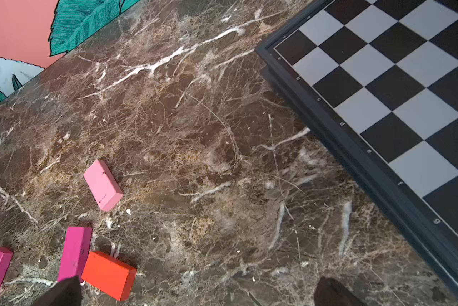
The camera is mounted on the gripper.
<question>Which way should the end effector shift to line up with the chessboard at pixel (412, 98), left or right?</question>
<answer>right</answer>
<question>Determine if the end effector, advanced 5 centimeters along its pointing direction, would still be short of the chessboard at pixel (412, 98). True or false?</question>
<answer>true</answer>
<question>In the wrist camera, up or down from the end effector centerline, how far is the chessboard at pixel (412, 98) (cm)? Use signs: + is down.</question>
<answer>-4.1</answer>
